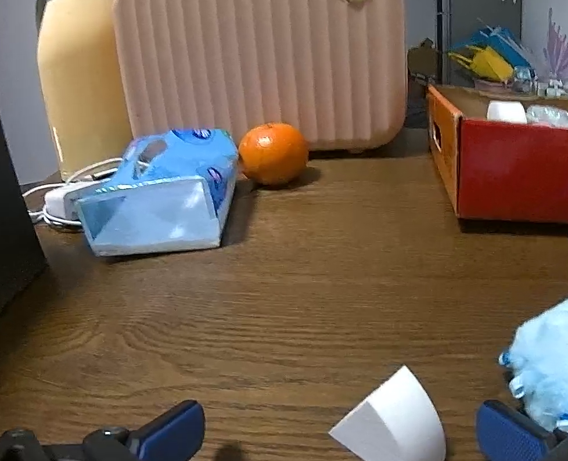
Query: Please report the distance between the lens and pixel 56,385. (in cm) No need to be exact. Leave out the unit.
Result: 20
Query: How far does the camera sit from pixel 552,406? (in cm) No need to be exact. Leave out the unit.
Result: 12
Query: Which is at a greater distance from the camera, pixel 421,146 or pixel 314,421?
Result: pixel 421,146
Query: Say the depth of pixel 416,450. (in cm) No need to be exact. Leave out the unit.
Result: 12
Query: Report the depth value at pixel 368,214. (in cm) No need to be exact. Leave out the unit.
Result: 32
